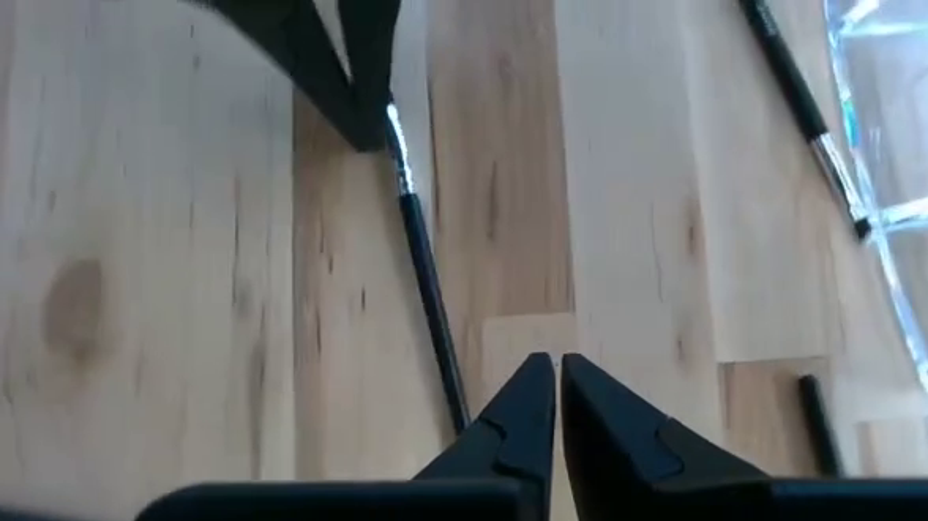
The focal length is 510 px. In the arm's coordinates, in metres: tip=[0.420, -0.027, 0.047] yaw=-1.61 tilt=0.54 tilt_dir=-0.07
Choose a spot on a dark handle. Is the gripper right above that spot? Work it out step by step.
Dark handle: at (422, 258)
Spot straight below the gripper: (545, 375)
Error right in the image ~ -0.038 m
Error up in the image ~ 0.036 m
Image right, in the arm's axes = (cos(yaw), sin(yaw)) = (cos(-1.61), sin(-1.61)) = (-0.039, -0.999)
Image up, in the arm's axes = (-sin(yaw), cos(yaw)) = (0.999, -0.039)
Move = error right * image right + error up * image up = -0.038 * (-0.039, -0.999) + 0.036 * (0.999, -0.039) = (0.037, 0.037) m
Target = tip + move = (0.420, -0.027) + (0.037, 0.037) = (0.457, 0.010) m
Length of the move = sqrt(0.037**2 + 0.037**2) = 0.052 m
Lined up (within 0.02 m)? 0.052 >= 0.02, so no
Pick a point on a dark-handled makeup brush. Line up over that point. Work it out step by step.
Dark-handled makeup brush: at (786, 73)
Spot straight below the gripper: (545, 375)
Error right in the image ~ 0.083 m
Error up in the image ~ 0.101 m
Image right, in the arm's axes = (cos(yaw), sin(yaw)) = (cos(-1.61), sin(-1.61)) = (-0.039, -0.999)
Image up, in the arm's axes = (-sin(yaw), cos(yaw)) = (0.999, -0.039)
Move = error right * image right + error up * image up = 0.083 * (-0.039, -0.999) + 0.101 * (0.999, -0.039) = (0.098, -0.087) m
Target = tip + move = (0.420, -0.027) + (0.098, -0.087) = (0.518, -0.114) m
Length of the move = sqrt(0.098**2 + (-0.087)**2) = 0.131 m
Lined up to begin with (within 0.02 m)? 0.131 >= 0.02, so no
